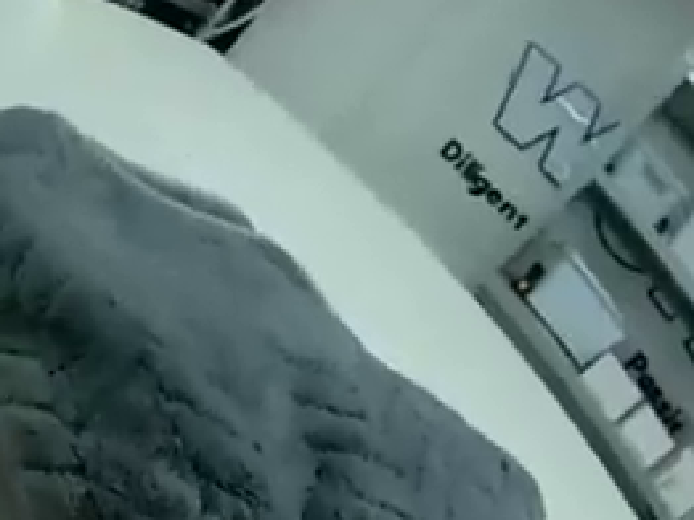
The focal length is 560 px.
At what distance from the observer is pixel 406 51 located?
2.566 metres

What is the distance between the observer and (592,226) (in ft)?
7.898

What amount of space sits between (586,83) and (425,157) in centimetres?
88.8

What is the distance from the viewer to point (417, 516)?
15.1cm

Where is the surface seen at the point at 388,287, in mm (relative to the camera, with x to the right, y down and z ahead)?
(42, 28, 574)

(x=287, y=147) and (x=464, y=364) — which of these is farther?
(x=287, y=147)

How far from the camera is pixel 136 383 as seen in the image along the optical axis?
12.5cm

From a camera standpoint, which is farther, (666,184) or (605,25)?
(605,25)

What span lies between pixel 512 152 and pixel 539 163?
0.131 metres

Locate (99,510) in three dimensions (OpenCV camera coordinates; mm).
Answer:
(-53, 55, 105)

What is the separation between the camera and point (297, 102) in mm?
2683

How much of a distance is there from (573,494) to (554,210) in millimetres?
1437

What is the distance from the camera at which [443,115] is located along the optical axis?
2.578 metres

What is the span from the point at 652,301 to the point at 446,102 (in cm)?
129.6

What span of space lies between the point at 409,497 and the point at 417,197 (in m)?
2.539

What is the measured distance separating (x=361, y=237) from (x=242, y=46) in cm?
234.6

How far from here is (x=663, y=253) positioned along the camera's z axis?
5.783ft

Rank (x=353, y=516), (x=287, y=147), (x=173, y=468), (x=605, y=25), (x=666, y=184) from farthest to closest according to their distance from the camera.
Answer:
(x=605, y=25), (x=666, y=184), (x=287, y=147), (x=353, y=516), (x=173, y=468)

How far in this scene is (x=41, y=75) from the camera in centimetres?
37.8

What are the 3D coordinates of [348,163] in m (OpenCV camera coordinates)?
(0.019, -0.465, 2.694)

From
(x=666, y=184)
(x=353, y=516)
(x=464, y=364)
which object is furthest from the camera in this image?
(x=666, y=184)

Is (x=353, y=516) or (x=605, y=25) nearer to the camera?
(x=353, y=516)

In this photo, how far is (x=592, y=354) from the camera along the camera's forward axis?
2.080 m
